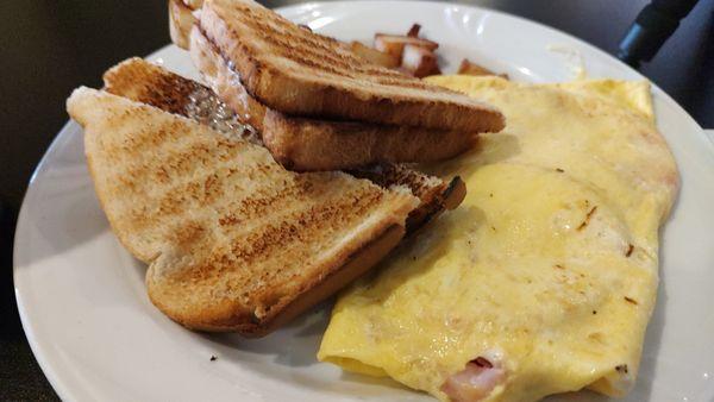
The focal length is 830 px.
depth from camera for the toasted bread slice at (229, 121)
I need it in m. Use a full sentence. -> In camera coordinates, the toasted bread slice at (229, 121) has a depth of 0.304 m.
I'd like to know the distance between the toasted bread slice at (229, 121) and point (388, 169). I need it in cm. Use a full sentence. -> The Euclidean distance from the toasted bread slice at (229, 121) to point (388, 169) measures 6.3 cm.
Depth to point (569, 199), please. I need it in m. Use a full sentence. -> The depth of point (569, 199) is 0.272 m.
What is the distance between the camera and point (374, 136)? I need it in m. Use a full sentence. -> Measured from the camera, point (374, 136) is 0.279 m away.
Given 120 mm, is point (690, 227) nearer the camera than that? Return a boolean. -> False
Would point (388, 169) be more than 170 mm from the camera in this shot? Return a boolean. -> True
